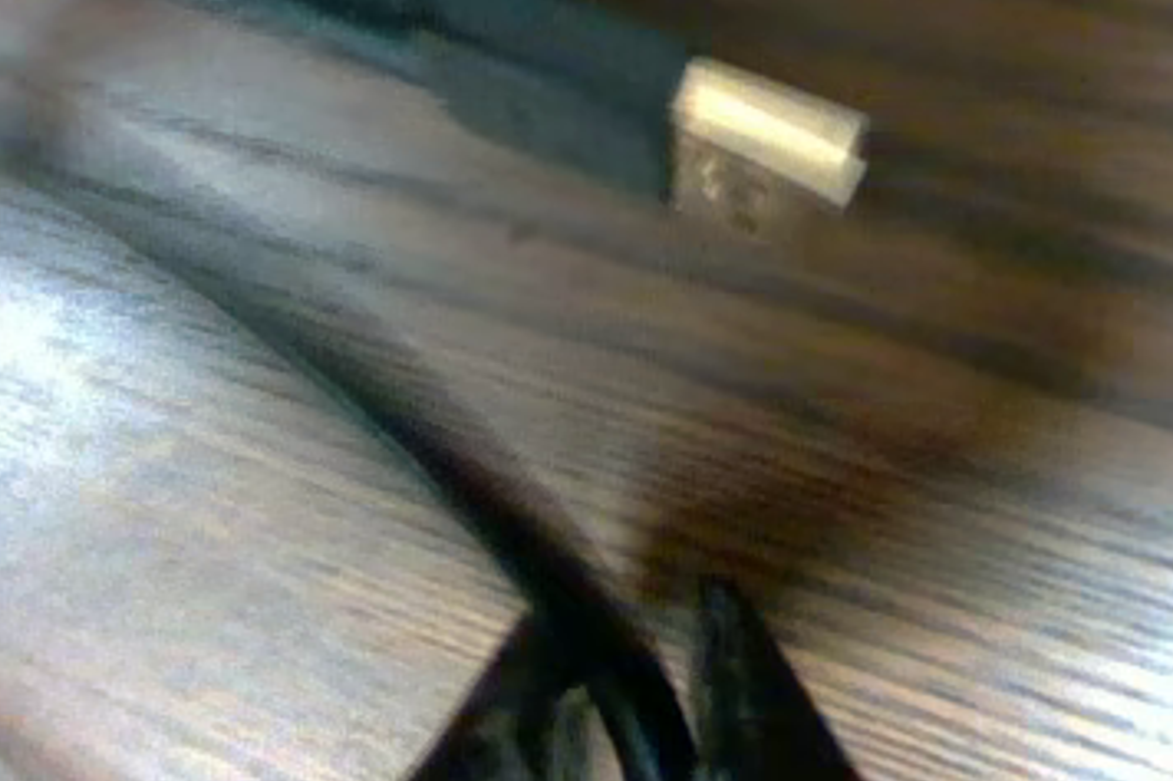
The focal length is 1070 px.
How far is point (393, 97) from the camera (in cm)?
9.7
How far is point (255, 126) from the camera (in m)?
0.103
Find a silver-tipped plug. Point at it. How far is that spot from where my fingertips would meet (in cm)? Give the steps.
Where the fingertips would meet: pixel (647, 642), depth ≈ 9.5 cm
Silver-tipped plug: pixel (766, 140), depth ≈ 8.3 cm
Ahead = object depth - fingertip depth = 8.3 - 9.5 = -1.2 cm
Right of the fingertips ≈ 0.9 cm
Down from the fingertips ≈ -4.3 cm
Distance = sqrt(ahead^2 + right^2 + down^2) = sqrt((-1.2)^2 + 0.9^2 + (-4.3)^2) = 4.6 cm
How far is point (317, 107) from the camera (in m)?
0.100
